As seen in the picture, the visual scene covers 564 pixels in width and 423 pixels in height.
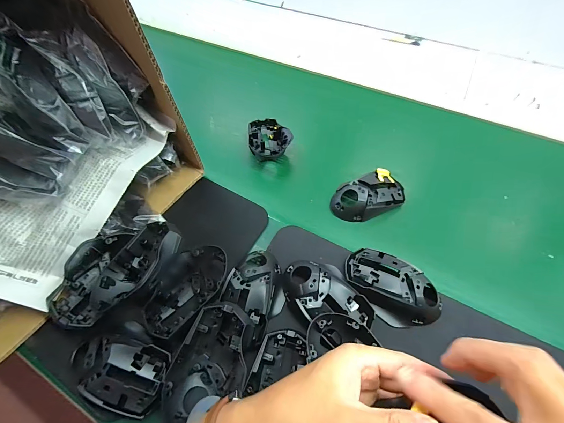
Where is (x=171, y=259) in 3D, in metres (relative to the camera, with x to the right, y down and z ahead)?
(-0.133, 0.057, 0.323)

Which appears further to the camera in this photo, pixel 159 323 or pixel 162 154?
pixel 162 154

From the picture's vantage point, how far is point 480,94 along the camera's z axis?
582 mm

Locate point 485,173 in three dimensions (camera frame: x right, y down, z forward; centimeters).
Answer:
(50.3, -9.3, 66.8)

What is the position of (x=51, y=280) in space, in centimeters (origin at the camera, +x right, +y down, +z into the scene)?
(-27.0, 8.1, 31.7)

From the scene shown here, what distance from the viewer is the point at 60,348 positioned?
11.97 inches

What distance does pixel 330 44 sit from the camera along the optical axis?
0.727 m

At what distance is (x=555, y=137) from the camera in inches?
20.23

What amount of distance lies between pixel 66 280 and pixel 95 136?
171mm

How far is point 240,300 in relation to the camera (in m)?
0.309

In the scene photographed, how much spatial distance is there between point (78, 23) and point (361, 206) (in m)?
0.398

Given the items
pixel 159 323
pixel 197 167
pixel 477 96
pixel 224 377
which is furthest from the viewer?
pixel 477 96

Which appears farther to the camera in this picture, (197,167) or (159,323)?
(197,167)

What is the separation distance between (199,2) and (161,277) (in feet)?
3.094

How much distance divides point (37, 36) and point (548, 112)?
82.9 cm

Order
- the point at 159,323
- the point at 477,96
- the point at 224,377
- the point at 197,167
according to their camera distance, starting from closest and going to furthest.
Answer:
the point at 224,377 → the point at 159,323 → the point at 197,167 → the point at 477,96

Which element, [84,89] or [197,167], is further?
[197,167]

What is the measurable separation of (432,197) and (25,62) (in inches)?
34.31

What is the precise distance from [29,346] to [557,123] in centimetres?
91.9

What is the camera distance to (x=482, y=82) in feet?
1.974

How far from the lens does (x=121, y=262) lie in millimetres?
329

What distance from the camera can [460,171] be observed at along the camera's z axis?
71.1 cm

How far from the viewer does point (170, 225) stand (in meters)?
0.331
